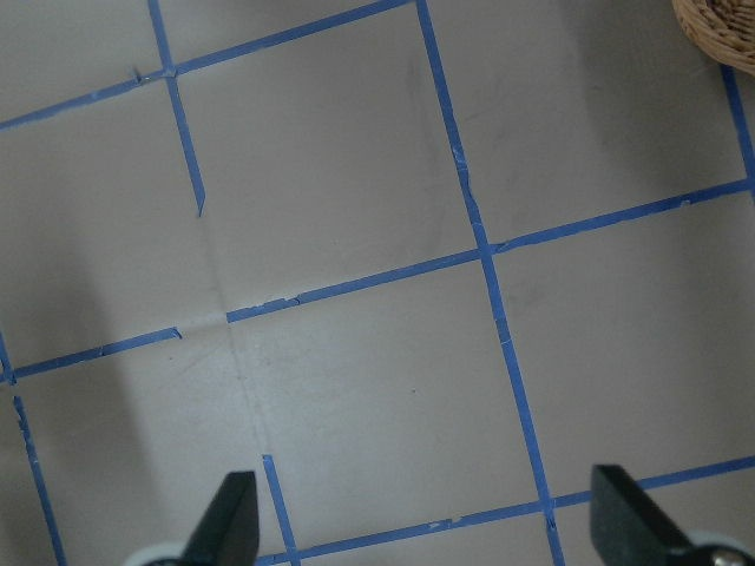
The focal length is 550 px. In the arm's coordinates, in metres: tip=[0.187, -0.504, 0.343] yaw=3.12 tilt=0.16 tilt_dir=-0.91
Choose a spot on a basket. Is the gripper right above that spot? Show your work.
Basket: pixel (720, 26)
Going straight down, the gripper lands at: (434, 350)
Gap right in the image ≈ 0.215 m
Gap up in the image ≈ 0.245 m
Image right, in the arm's axes = (cos(yaw), sin(yaw)) = (cos(3.12), sin(3.12)) = (-1.000, 0.022)
Image up, in the arm's axes = (-sin(yaw), cos(yaw)) = (-0.022, -1.000)
Move = gap right · image right + gap up · image up = 0.215 · (-1.000, 0.022) + 0.245 · (-0.022, -1.000) = (-0.220, -0.240) m
Target = tip + move = (0.187, -0.504) + (-0.220, -0.240) = (-0.033, -0.744) m
Length of the move = √((-0.220)² + (-0.240)²) = 0.326 m
Lined up (within 0.02 m)? 0.326 ≥ 0.02, so no
